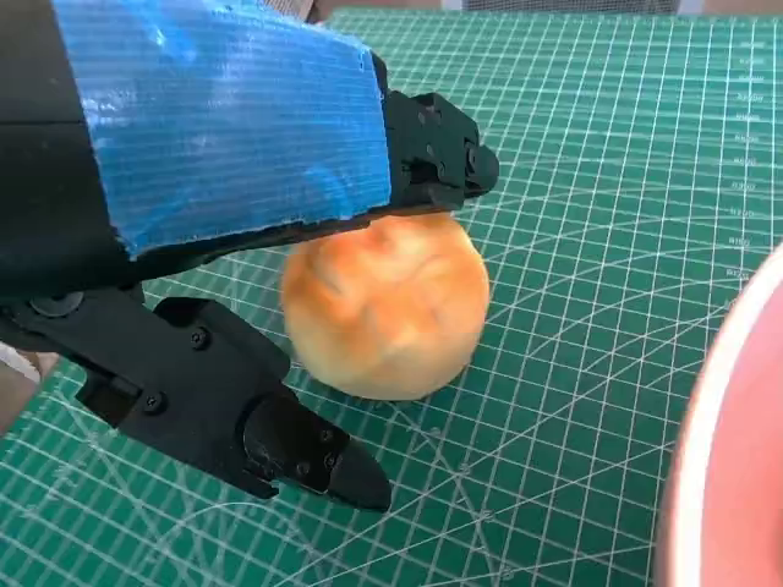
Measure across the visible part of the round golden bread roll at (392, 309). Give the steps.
Physical size ≈ 7.1 cm
Endpoints: (293, 345), (487, 275)
Apparent size = √((487 - 293)² + (345 - 275)²) = 206 px
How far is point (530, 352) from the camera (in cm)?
18.1
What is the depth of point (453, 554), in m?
0.149
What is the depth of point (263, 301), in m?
0.217
